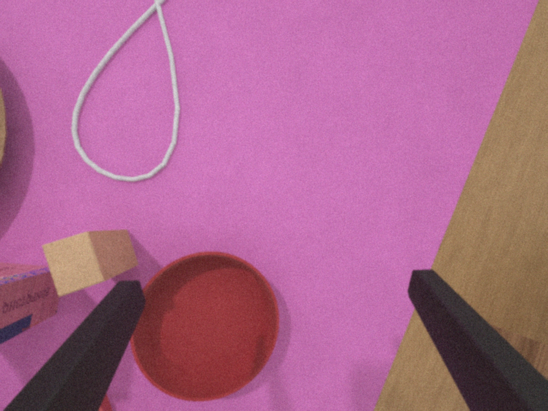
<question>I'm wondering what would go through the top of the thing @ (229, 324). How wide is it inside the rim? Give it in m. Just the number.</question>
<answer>0.107</answer>
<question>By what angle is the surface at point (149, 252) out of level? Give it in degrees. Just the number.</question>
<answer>0</answer>
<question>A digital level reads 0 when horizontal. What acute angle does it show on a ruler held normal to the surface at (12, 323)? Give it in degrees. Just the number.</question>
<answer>0</answer>
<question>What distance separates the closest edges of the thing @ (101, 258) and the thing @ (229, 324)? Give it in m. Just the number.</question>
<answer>0.018</answer>
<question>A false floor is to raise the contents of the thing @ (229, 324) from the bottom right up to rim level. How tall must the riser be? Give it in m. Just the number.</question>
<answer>0.029</answer>
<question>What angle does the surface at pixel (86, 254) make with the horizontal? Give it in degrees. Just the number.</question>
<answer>0</answer>
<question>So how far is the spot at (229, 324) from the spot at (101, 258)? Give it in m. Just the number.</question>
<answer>0.121</answer>
